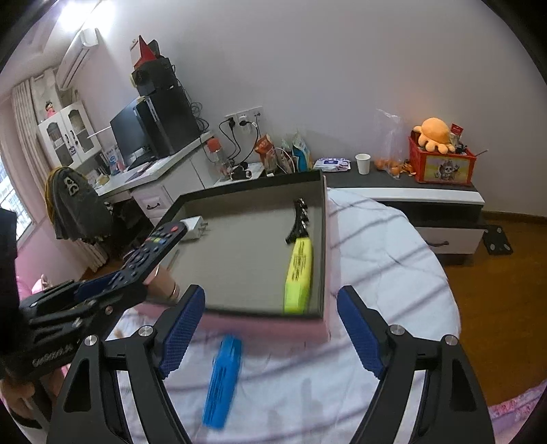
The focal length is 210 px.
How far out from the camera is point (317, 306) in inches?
7.95

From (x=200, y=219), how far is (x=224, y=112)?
101.6 centimetres

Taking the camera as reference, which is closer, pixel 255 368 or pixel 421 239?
pixel 255 368

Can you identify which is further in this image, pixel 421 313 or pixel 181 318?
pixel 421 313

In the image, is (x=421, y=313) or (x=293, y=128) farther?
(x=293, y=128)

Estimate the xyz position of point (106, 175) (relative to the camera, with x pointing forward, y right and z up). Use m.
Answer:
(1.526, -1.569, 0.562)

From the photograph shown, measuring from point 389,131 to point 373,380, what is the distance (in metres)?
1.007

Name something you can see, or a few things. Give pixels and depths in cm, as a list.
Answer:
- round table (393,246): 23.0 cm
- pink-sided tray (267,324): 17.1 cm
- blue marker (222,379): 16.2 cm

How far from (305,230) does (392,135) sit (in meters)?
0.862

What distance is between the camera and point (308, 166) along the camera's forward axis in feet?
3.386

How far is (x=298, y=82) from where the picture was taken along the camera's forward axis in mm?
847

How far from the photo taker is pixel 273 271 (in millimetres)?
260

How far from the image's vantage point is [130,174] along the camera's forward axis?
45.38 inches

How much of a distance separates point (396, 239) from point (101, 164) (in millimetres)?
2566

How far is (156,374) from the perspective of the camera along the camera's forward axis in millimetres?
52

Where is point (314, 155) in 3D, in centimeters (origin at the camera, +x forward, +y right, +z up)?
(110.6, 24.9, 44.1)

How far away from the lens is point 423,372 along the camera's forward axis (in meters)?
0.118

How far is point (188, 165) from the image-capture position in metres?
1.046
